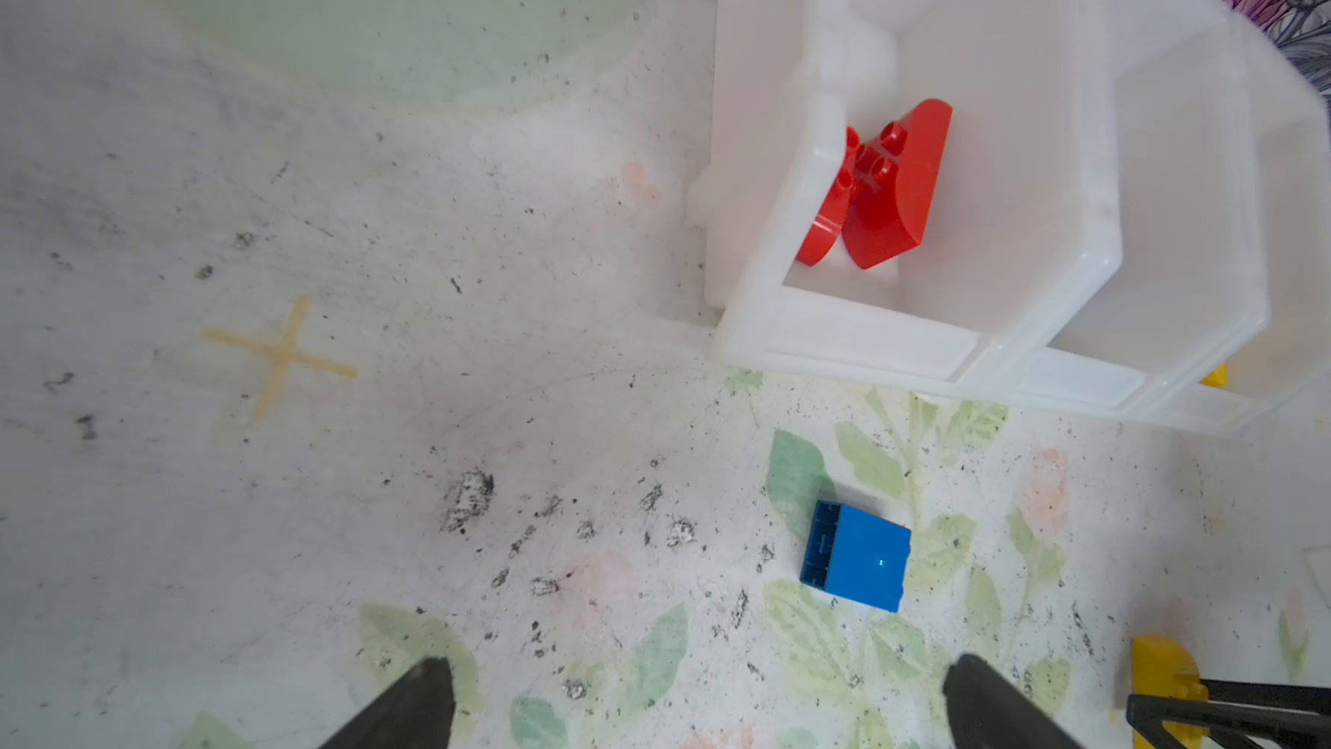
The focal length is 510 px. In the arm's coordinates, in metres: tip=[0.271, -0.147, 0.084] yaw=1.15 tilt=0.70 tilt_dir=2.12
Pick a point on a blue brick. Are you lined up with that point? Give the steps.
Blue brick: pixel (858, 550)
Spot straight below the gripper: (607, 593)
Gap right in the image ≈ 0.091 m
Gap up in the image ≈ 0.007 m
Image right, in the arm's axes = (cos(yaw), sin(yaw)) = (cos(1.15), sin(1.15)) = (0.408, 0.913)
Image up, in the arm's axes = (-sin(yaw), cos(yaw)) = (-0.913, 0.408)
Move = gap right * image right + gap up * image up = 0.091 * (0.408, 0.913) + 0.007 * (-0.913, 0.408) = (0.031, 0.086) m
Target = tip + move = (0.271, -0.147) + (0.031, 0.086) = (0.302, -0.061) m
Distance to move = sqrt(0.031^2 + 0.086^2) = 0.091 m
Lined up (within 0.02 m)? 0.091 >= 0.02, so no
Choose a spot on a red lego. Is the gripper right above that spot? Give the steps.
Red lego: pixel (897, 161)
Spot straight below the gripper: (607, 593)
Gap right in the image ≈ 0.104 m
Gap up in the image ≈ 0.144 m
Image right, in the arm's axes = (cos(yaw), sin(yaw)) = (cos(1.15), sin(1.15)) = (0.408, 0.913)
Image up, in the arm's axes = (-sin(yaw), cos(yaw)) = (-0.913, 0.408)
Move = gap right * image right + gap up * image up = 0.104 * (0.408, 0.913) + 0.144 * (-0.913, 0.408) = (-0.089, 0.154) m
Target = tip + move = (0.271, -0.147) + (-0.089, 0.154) = (0.182, 0.007) m
Distance to move = sqrt((-0.089)^2 + 0.154^2) = 0.178 m
Lined up (within 0.02 m)? 0.178 >= 0.02, so no
